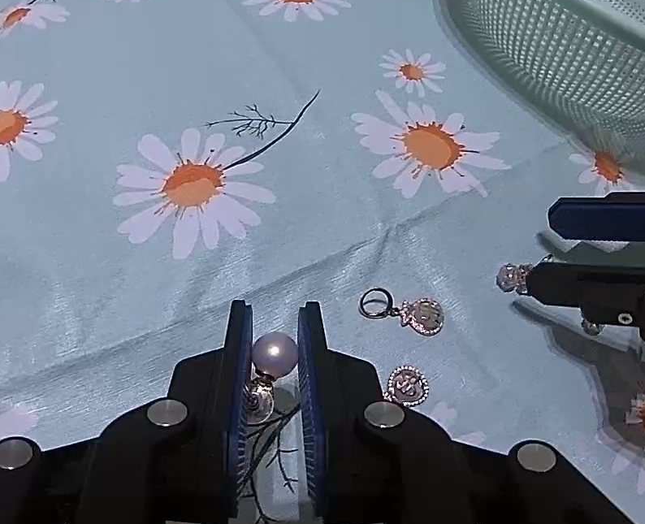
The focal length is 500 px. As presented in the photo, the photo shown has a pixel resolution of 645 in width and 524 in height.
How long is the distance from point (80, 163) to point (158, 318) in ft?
0.255

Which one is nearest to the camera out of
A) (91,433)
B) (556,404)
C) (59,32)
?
(91,433)

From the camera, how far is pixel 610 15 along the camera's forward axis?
164mm

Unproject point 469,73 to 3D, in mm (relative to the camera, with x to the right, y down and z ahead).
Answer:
(78, -95, 240)

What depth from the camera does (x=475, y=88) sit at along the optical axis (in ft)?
0.768

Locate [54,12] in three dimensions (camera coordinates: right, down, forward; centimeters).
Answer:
(-15.6, -14.3, 23.5)

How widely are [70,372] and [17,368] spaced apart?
0.020 meters

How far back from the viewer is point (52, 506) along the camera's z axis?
0.064 m

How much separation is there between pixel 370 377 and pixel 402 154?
0.422 feet

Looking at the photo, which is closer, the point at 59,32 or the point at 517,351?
the point at 517,351

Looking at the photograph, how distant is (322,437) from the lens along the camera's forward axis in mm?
83

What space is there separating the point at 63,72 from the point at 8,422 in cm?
16.8

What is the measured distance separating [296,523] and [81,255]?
0.116m

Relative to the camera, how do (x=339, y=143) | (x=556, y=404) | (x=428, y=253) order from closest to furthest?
(x=556, y=404), (x=428, y=253), (x=339, y=143)

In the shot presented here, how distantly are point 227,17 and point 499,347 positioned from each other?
21.1cm

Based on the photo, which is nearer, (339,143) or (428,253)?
(428,253)

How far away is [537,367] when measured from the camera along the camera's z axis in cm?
16.6

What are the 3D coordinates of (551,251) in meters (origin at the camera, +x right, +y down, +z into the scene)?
(0.095, -0.002, 0.192)

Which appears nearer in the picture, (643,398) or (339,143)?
(643,398)

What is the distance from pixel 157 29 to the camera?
0.232m

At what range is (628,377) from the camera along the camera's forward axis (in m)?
0.164

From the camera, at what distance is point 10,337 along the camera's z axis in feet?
0.482

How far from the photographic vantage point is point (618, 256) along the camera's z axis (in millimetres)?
191
